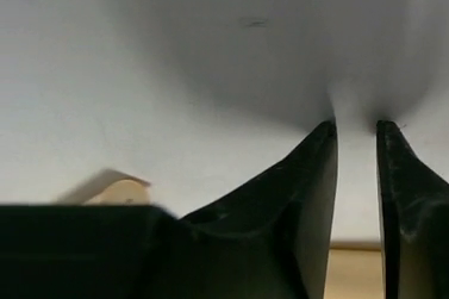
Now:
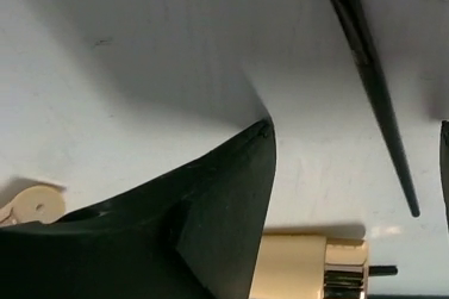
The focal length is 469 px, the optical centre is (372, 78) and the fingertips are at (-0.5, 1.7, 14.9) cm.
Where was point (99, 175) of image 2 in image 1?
[180, 174]
